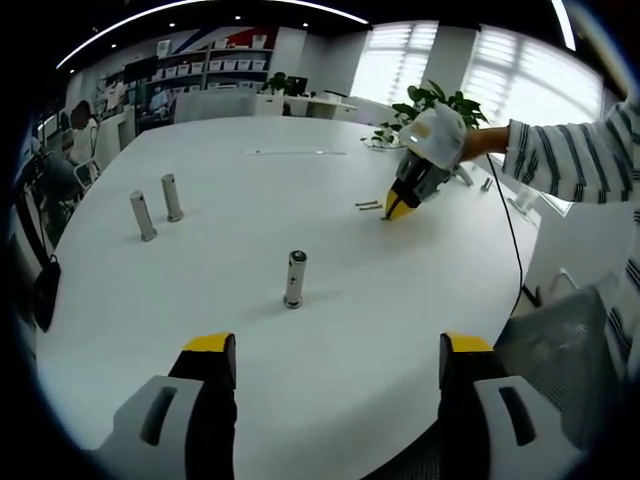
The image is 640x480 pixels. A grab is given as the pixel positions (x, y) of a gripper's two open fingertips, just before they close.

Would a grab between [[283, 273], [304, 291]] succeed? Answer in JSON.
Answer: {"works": true}

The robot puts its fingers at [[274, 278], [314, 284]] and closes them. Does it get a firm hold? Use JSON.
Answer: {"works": true}

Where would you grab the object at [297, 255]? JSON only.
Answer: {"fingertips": [[270, 292], [317, 270]]}

